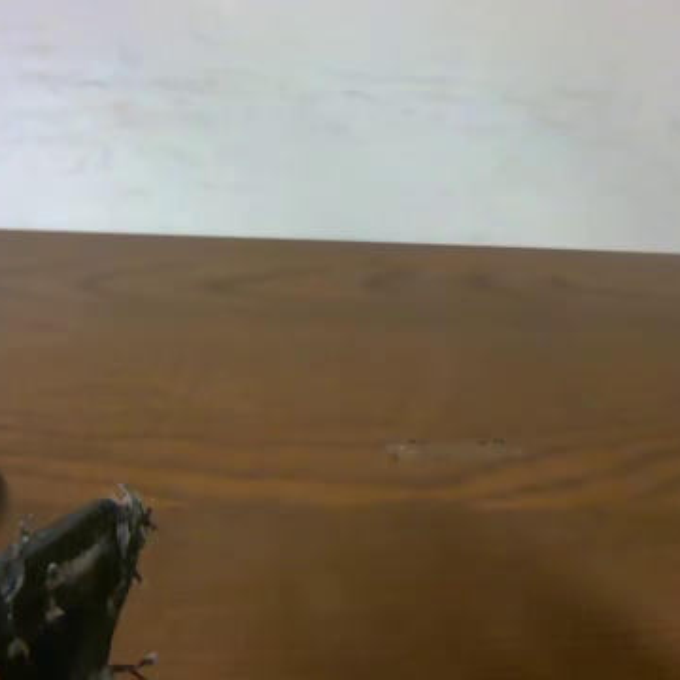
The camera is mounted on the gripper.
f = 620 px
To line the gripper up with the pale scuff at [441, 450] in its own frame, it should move 0.3 in right and 5.3 in down.
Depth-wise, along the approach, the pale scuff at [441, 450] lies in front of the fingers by 8.8 in.
